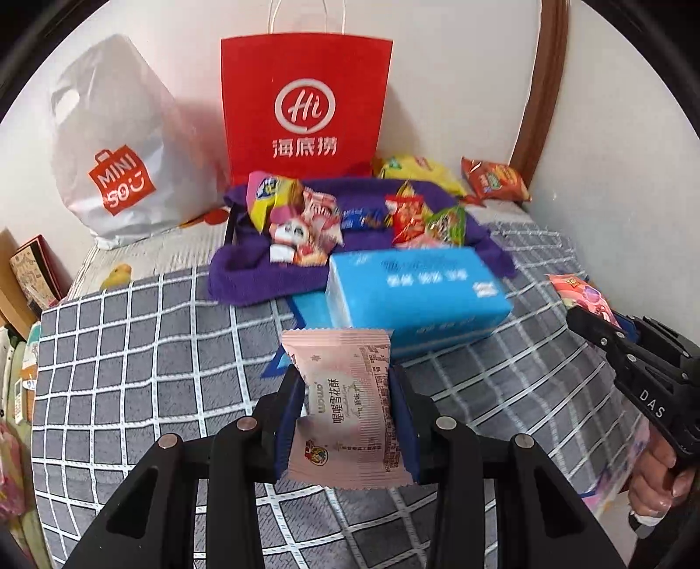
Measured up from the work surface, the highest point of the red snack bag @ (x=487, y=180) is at 0.058 m.
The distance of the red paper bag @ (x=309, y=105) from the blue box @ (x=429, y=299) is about 0.305 m.
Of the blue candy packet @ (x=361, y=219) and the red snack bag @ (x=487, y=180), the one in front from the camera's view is the blue candy packet.
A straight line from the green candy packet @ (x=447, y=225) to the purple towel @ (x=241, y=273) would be 0.247 m long.
